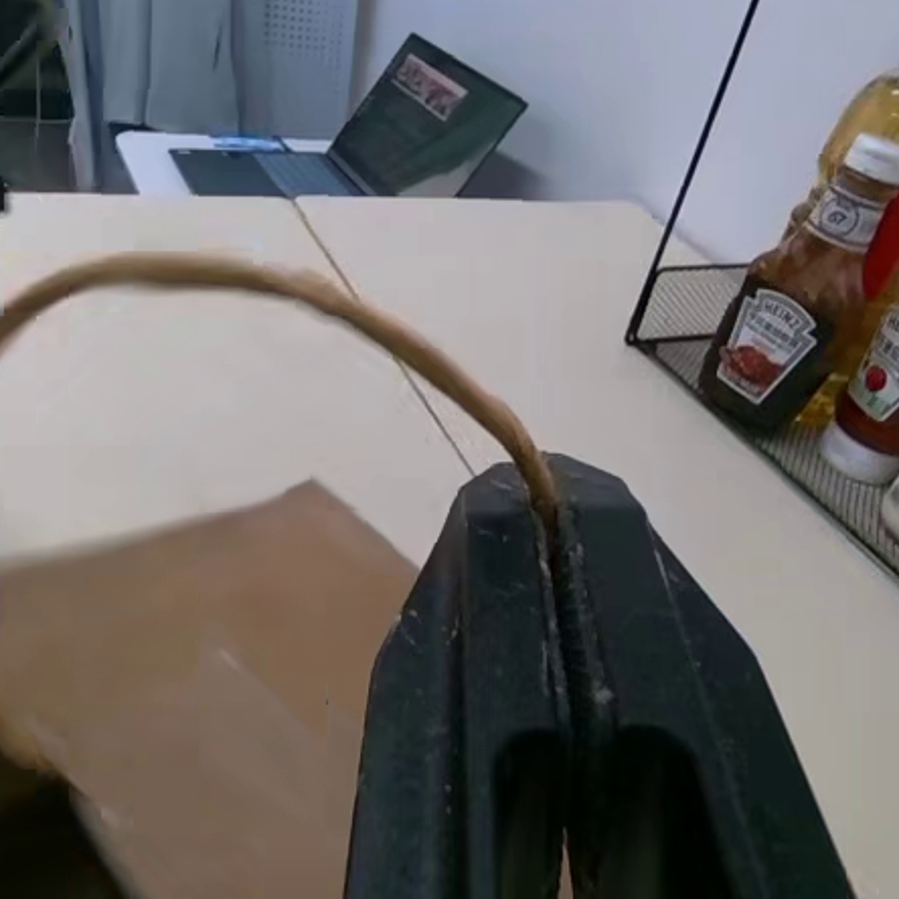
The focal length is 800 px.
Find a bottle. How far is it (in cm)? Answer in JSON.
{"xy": [792, 316], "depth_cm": 48.5}
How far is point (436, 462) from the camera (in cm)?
44.0
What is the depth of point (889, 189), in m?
0.441
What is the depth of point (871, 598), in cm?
42.0
